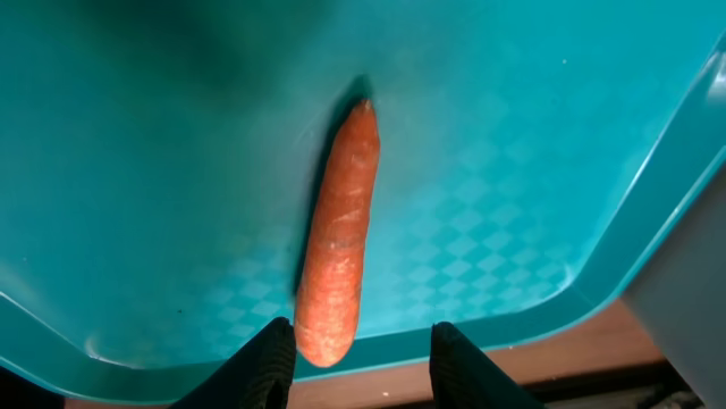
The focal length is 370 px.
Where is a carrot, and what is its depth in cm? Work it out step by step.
Pixel: (329, 290)
Edges: (311, 229), (365, 236)
Size in pixels = sqrt((365 - 311)**2 + (236 - 229)**2) = 54 px
Real size ~ 1.9 cm
Distance = focal length * real size / size in pixels = 370 * 1.9 / 54 = 13.0 cm
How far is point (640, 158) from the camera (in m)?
0.14
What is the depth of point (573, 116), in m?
0.13
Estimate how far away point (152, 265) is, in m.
0.15
